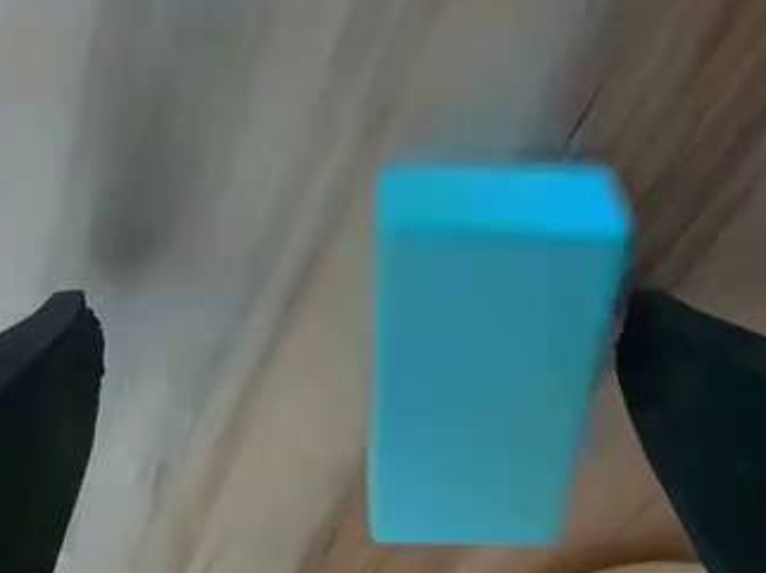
Q: how wide is the light blue block, more than 5 centimeters?
A: No
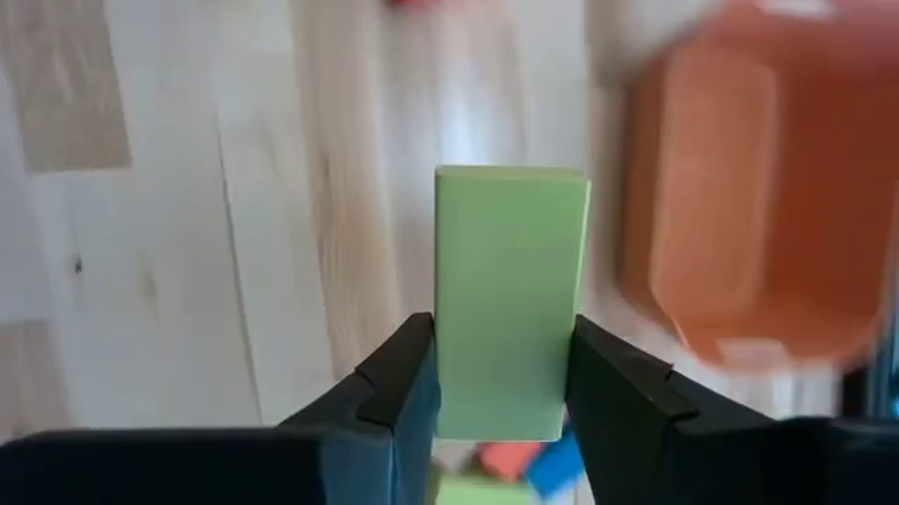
Q: how wide is the light green block, more than 4.9 centimeters?
A: No
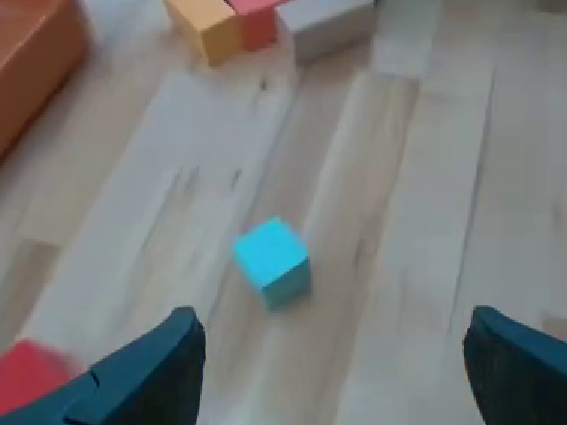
Q: how wide is the cube, more than 6 centimeters?
A: No
